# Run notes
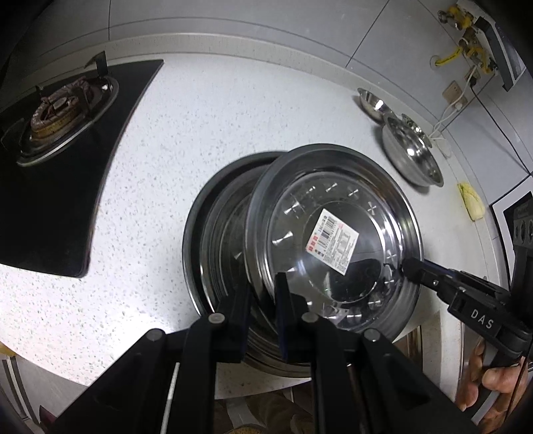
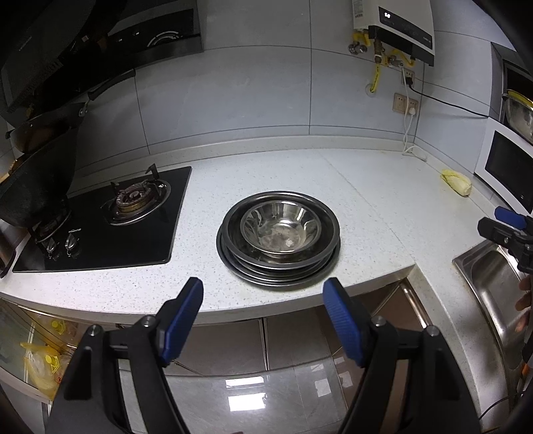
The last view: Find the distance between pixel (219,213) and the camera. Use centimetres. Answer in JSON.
{"result_cm": 42.3}
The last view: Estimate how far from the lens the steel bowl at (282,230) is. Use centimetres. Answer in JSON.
{"result_cm": 35.8}
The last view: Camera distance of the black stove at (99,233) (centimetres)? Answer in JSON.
{"result_cm": 38.0}
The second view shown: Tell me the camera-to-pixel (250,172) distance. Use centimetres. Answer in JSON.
{"result_cm": 57.0}
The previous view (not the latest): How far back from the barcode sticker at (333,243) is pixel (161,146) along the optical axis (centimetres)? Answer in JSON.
{"result_cm": 3.7}
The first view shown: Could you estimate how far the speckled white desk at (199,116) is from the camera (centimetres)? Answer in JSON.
{"result_cm": 22.4}
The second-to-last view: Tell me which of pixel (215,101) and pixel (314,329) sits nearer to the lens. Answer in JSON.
{"result": "pixel (314,329)"}
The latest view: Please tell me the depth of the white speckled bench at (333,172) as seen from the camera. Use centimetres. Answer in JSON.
{"result_cm": 55.6}
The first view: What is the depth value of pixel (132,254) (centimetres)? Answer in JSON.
{"result_cm": 14.5}
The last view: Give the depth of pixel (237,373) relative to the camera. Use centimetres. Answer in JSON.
{"result_cm": 74.2}
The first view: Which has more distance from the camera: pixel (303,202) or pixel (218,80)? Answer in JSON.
{"result": "pixel (218,80)"}
